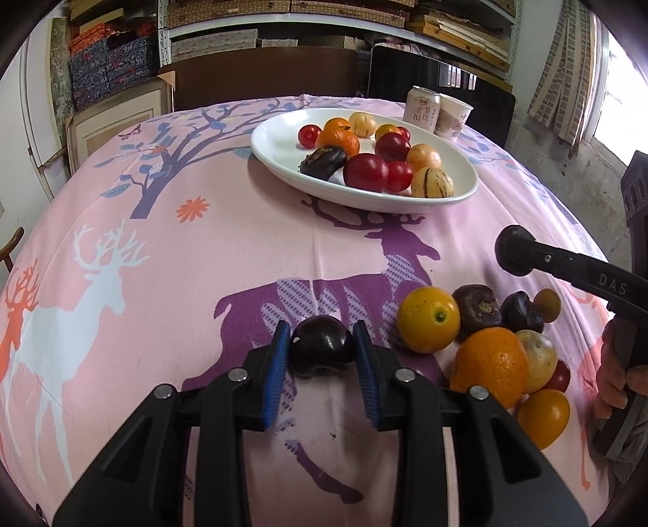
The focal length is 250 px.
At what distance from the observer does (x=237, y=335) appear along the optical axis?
130 millimetres

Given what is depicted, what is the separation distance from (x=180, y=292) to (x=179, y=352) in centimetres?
4.1

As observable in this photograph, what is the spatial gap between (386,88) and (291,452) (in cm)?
334.4

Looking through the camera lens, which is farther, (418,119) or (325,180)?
(418,119)

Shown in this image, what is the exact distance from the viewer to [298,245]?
6.99 inches

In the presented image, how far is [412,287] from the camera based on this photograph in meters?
0.161

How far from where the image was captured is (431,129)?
0.380m

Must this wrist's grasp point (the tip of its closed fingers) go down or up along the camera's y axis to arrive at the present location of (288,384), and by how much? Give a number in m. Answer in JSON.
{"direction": "down", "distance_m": 0.025}

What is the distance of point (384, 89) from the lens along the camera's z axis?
243.3 centimetres

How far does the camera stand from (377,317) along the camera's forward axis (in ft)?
0.475

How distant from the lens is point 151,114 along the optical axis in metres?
0.740

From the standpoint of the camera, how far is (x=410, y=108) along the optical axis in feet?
1.191

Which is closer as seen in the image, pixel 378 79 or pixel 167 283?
pixel 167 283

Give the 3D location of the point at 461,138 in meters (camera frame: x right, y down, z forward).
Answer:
(0.296, -0.269, 0.408)

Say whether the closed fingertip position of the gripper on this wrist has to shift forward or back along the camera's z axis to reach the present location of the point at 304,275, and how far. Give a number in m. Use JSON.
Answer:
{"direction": "forward", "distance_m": 0.031}

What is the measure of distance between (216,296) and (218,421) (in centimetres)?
10.0

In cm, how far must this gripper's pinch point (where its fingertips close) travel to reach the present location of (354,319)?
2.4

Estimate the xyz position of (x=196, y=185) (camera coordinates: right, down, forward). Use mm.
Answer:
(-126, -83, 222)

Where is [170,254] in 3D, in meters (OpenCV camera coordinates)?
(-0.112, -0.010, 0.163)

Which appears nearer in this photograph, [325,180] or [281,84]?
[325,180]

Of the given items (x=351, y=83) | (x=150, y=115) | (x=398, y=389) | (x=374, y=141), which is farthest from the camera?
(x=351, y=83)

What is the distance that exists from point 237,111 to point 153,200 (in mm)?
292

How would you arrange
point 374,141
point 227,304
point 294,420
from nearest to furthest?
point 294,420
point 227,304
point 374,141

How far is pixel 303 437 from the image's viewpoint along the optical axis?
0.098m

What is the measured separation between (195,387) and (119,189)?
264 millimetres

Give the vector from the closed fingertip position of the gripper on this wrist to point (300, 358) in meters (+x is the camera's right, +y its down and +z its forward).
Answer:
(-0.009, 0.007, -0.022)

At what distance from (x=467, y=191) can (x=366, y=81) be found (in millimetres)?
1068
